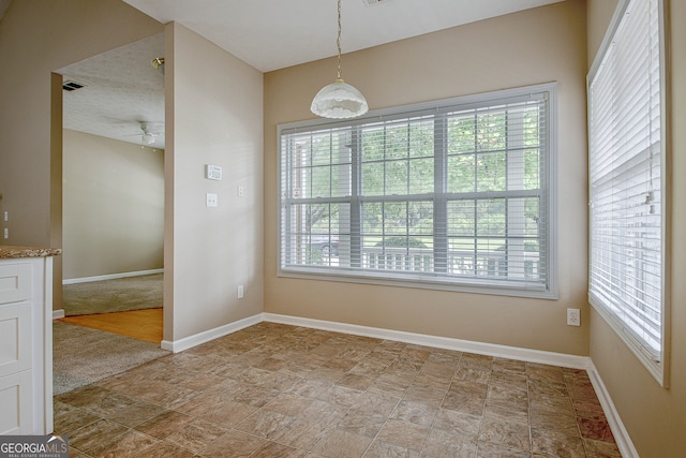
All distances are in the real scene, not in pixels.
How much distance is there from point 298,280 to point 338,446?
6.93 ft

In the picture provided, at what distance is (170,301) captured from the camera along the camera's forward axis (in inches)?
112

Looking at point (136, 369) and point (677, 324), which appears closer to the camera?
point (677, 324)

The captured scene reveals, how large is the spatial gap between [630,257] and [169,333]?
3101mm

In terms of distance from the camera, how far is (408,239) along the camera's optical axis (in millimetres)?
3115

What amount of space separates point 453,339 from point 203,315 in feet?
7.20

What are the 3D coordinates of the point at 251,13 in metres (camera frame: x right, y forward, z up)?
(-0.73, 2.77, 1.71)

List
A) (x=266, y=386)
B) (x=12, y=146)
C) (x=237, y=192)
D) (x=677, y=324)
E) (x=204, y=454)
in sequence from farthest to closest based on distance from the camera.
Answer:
(x=12, y=146)
(x=237, y=192)
(x=266, y=386)
(x=204, y=454)
(x=677, y=324)

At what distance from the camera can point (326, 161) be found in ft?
11.5

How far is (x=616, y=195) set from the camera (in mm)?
1814

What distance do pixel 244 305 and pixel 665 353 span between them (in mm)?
3228

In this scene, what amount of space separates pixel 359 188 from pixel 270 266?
4.39 feet

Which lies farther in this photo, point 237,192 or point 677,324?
point 237,192

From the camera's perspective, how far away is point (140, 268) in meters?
7.32

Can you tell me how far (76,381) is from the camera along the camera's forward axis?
2318mm

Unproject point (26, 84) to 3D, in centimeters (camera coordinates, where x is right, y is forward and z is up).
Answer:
(-366, 403, 167)

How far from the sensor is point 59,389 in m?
2.19

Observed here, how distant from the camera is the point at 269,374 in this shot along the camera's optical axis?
8.02 ft

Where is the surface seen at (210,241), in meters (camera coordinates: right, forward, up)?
(-1.21, 3.19, -0.12)

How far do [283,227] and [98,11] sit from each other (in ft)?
8.95

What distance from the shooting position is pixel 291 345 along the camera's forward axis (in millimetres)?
3033

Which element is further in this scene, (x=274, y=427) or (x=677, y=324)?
(x=274, y=427)

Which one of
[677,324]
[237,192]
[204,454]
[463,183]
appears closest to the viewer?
[677,324]
